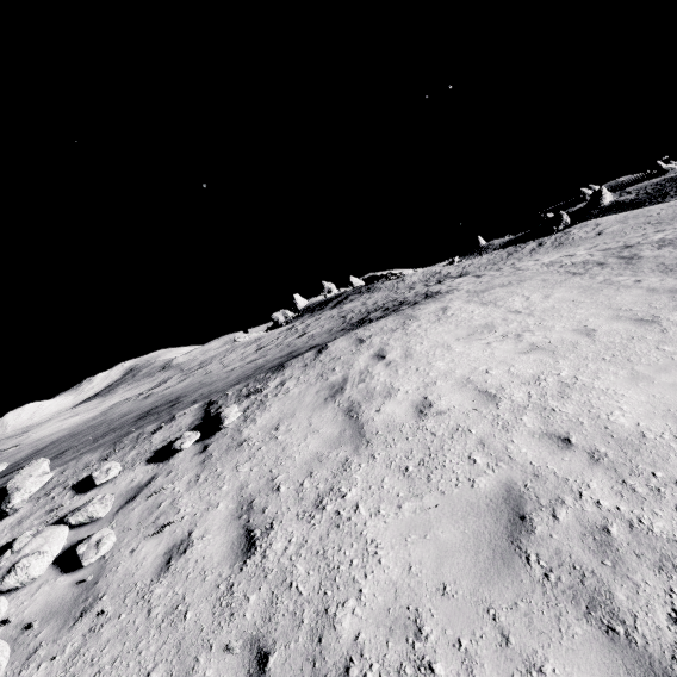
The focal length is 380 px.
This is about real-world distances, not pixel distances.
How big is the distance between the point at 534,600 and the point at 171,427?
24.5 feet

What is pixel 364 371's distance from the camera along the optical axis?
8.17 meters

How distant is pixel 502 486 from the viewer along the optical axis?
14.4 ft

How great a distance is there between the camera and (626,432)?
4.66 m

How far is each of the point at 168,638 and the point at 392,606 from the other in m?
2.34

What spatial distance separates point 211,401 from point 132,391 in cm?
1771

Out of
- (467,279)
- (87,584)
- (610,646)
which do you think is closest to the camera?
(610,646)

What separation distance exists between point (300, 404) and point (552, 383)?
4466 mm

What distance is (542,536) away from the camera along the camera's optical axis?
3.70 meters

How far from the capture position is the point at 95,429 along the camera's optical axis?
545 inches

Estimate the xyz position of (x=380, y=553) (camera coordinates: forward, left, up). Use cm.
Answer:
(401, -45, -229)

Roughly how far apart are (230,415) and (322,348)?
3525mm

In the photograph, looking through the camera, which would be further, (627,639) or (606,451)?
(606,451)

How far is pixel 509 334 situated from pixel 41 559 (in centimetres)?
915

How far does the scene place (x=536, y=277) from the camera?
14.1 metres

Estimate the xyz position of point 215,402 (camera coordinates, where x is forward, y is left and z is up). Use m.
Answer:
(8.95, 2.92, -1.52)

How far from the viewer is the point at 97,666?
3.78 metres

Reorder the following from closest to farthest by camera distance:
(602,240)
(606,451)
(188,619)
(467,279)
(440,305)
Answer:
(188,619)
(606,451)
(440,305)
(467,279)
(602,240)

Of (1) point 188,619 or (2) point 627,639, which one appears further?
(1) point 188,619

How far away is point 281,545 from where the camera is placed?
4.48 m

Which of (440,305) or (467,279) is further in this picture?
(467,279)

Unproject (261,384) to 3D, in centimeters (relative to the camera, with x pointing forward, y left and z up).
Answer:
(911, 185, -112)

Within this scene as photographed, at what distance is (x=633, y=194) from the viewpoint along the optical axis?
2233 inches
